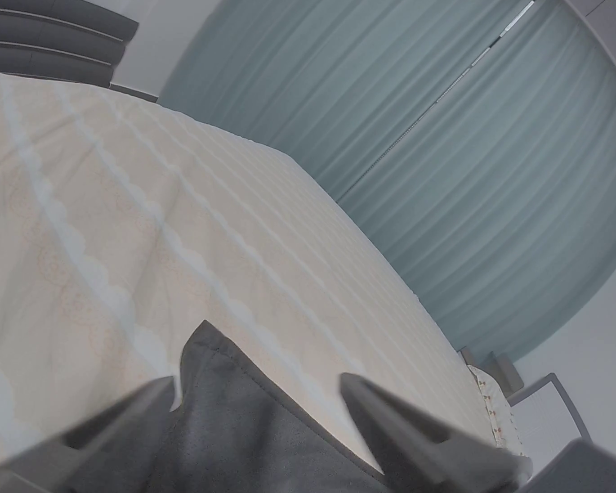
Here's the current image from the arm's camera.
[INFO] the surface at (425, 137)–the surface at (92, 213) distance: 1461 mm
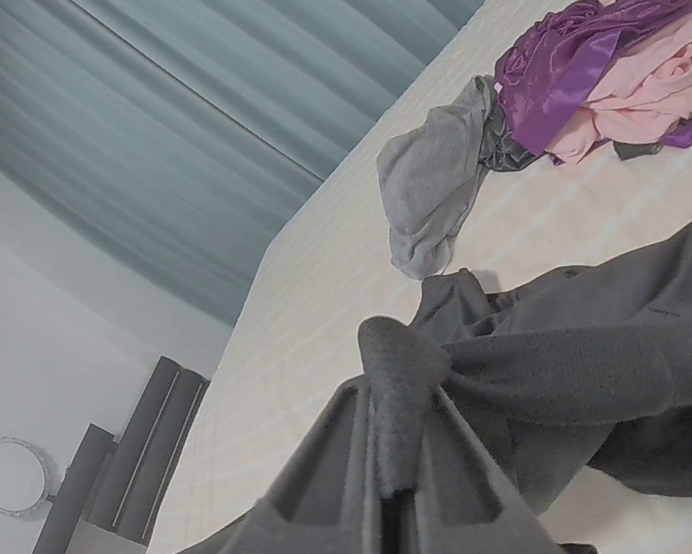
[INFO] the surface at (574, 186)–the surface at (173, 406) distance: 2773 mm
